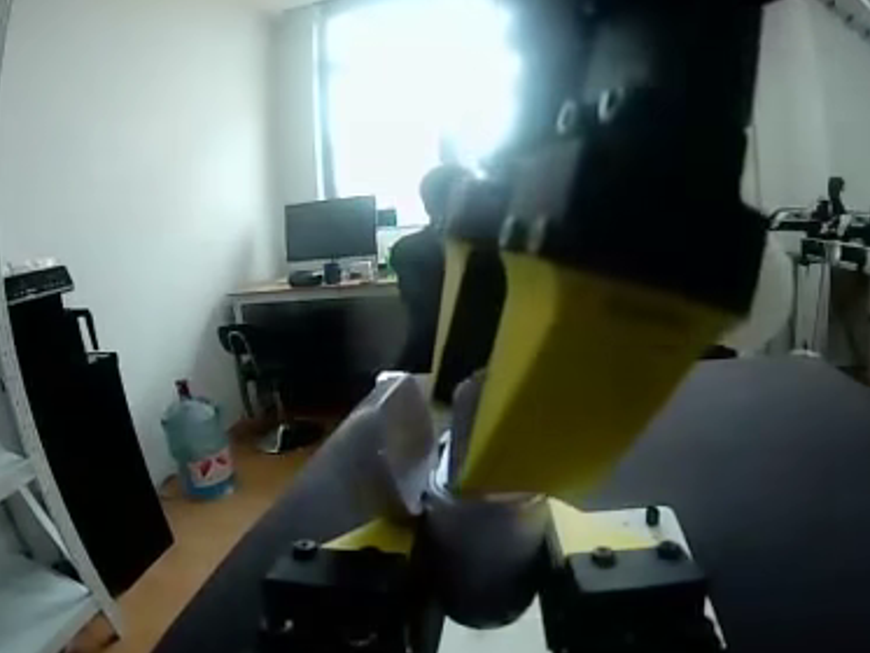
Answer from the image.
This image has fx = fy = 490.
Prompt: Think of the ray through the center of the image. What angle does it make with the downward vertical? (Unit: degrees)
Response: 78

